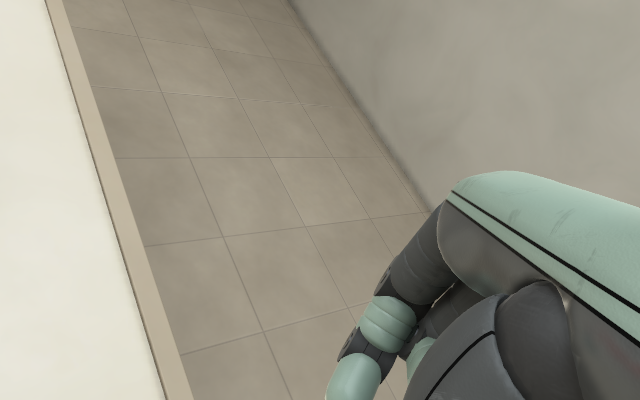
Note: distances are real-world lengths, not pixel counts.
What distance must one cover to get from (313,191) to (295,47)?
3.328ft

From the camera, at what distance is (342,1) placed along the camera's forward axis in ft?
8.051

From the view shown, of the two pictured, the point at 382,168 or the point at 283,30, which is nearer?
the point at 382,168

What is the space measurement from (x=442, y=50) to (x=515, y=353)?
2096 mm

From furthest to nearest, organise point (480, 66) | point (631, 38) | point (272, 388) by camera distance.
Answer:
point (480, 66) > point (631, 38) > point (272, 388)

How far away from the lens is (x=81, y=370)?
0.352 m

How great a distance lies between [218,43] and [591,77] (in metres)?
1.486

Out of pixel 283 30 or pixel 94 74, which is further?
pixel 283 30

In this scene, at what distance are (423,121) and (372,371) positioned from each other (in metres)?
2.023

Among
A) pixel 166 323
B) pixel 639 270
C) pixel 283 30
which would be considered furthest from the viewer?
pixel 283 30

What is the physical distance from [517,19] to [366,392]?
1886 mm

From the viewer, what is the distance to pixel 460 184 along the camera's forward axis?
5.72 inches

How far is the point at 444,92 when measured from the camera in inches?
79.60

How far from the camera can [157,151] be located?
1.550 m

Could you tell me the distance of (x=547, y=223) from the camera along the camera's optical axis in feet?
0.317

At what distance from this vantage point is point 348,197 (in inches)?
74.40

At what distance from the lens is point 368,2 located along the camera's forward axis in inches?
91.28

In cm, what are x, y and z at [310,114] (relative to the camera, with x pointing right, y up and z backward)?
(-4.2, 38.0, -214.0)

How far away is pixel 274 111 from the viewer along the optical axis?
79.43 inches

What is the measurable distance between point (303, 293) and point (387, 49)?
4.289 ft

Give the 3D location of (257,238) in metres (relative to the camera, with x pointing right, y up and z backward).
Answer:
(-0.198, -0.122, -1.523)

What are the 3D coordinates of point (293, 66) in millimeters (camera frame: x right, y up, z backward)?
(-129, 650, -2342)

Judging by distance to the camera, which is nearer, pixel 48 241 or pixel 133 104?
pixel 48 241
